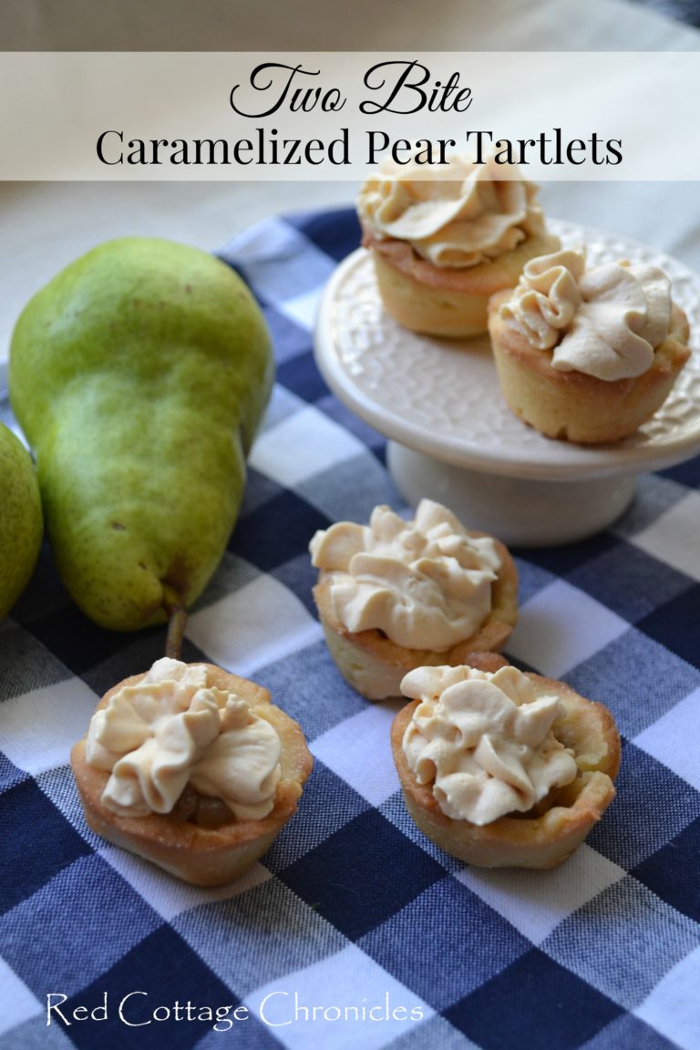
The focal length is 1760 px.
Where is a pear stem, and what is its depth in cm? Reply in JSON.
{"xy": [174, 623], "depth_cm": 40.7}
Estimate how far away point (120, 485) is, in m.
0.412
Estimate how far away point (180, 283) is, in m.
0.444
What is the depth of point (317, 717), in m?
0.405
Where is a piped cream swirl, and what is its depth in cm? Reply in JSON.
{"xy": [408, 575], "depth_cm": 39.9}
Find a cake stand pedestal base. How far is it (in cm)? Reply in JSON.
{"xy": [513, 499], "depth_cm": 44.3}
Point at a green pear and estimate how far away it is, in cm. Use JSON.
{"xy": [138, 420], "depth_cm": 42.4}
